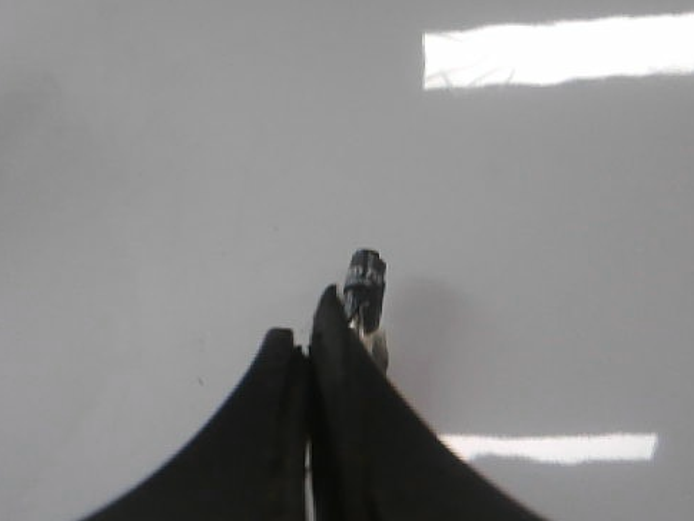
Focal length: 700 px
the surface at (490, 29) vs the surface at (148, 411) farther: surface at (490, 29)
the surface at (693, 494) vs the surface at (185, 173) farther: surface at (185, 173)
the surface at (605, 474) distance from the surface at (148, 411) (cm): 23.6
estimated depth of the surface at (419, 391) (cm): 38.0
the surface at (185, 173) to the surface at (429, 339) straight line (cm): 17.4
